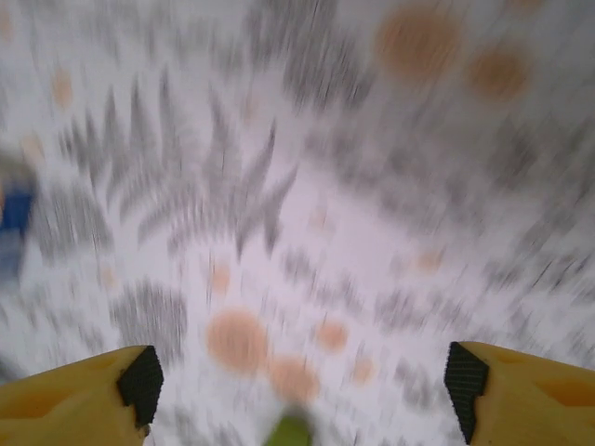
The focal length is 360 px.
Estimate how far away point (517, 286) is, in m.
0.185
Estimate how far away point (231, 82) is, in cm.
20.2
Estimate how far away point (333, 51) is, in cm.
18.9
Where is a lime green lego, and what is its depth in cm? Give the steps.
Position in the image: (292, 431)
Opposite edges: (272, 431), (310, 431)
Span in pixels = 310 - 272 = 38 px
Real span: about 2.3 cm
Depth = focal length * real span / span in pixels = 360 * 2.3 / 38 = 21.8 cm
